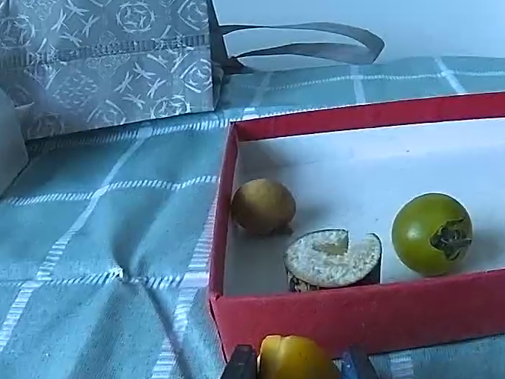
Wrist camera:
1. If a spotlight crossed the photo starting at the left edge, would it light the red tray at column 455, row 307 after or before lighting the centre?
after
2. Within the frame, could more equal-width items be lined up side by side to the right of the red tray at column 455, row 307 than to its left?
no
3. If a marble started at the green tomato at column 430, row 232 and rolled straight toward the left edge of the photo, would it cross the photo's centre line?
yes
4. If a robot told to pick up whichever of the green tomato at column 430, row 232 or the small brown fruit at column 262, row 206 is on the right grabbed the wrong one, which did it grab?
the small brown fruit
